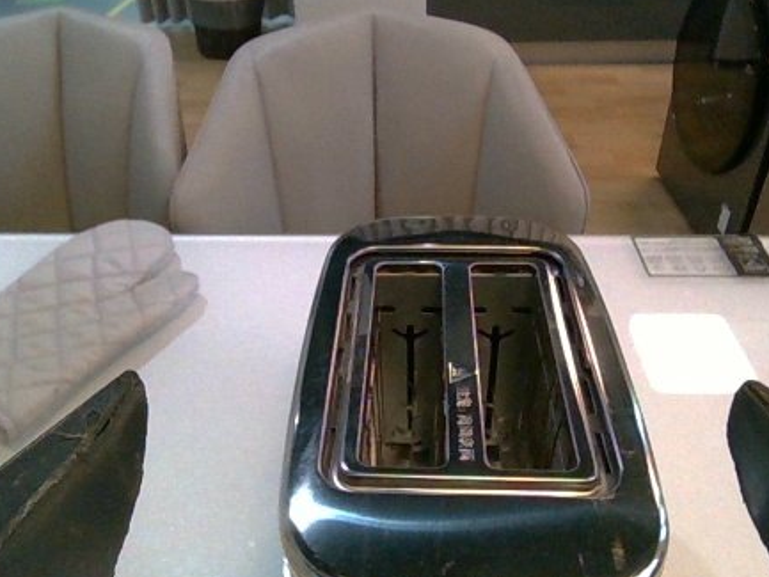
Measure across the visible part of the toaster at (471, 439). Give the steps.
True size ≈ 15.1 cm
Edges: (288, 439), (647, 439)
Size in pixels = 647 - 288 = 359 px
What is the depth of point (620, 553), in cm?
25.1
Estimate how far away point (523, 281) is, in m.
0.402
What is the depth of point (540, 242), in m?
0.411
